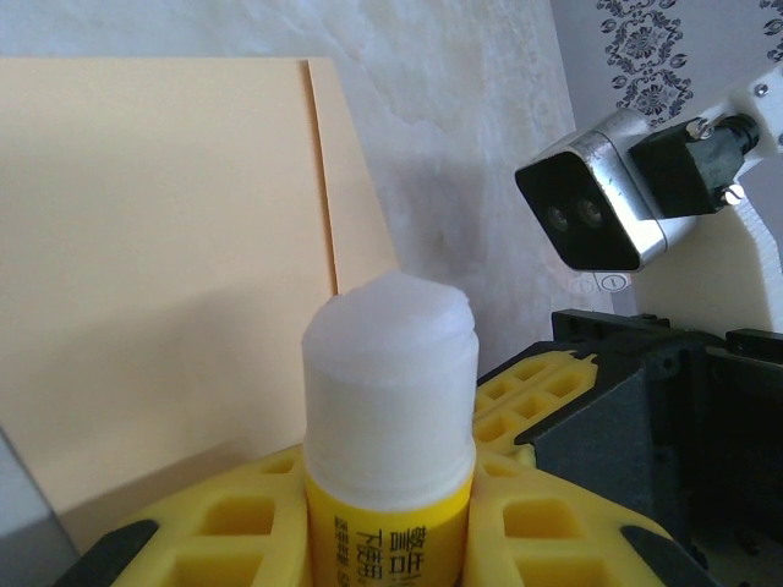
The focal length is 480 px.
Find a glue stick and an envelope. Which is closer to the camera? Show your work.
Glue stick: at (389, 349), depth ≈ 5.5 cm
Envelope: at (189, 201), depth ≈ 9.4 cm
Depths: 5.5 < 9.4
Answer: glue stick
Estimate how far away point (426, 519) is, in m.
0.062
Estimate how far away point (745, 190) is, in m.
0.486
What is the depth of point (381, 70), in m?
0.168
